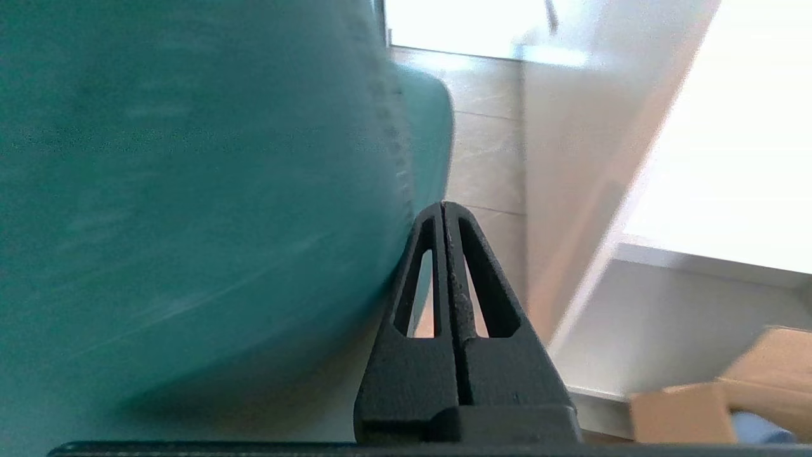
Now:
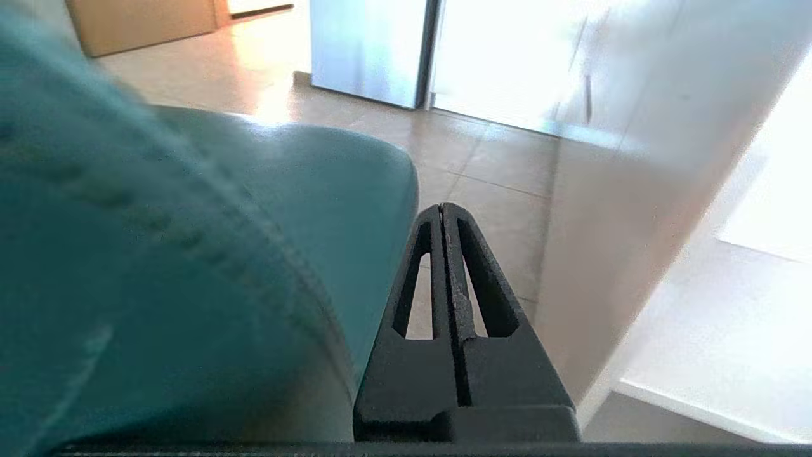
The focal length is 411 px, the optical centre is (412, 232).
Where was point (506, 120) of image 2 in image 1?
[466, 49]
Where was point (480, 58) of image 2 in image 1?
out of view
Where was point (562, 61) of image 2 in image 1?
out of view
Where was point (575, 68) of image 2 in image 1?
out of view
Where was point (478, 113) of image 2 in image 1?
[438, 45]
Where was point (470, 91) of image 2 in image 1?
[428, 22]
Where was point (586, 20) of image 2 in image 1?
out of view
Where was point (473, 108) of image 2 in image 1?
[433, 40]
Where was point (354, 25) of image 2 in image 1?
out of view
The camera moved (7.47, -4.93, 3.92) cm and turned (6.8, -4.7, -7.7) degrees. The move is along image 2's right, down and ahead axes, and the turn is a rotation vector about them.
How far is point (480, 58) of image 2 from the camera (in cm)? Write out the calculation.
Match in image 1: out of view, so can't triangulate
Depth ≈ 193.7 cm
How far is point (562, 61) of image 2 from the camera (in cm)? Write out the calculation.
Match in image 1: out of view, so can't triangulate
Depth ≈ 182.3 cm
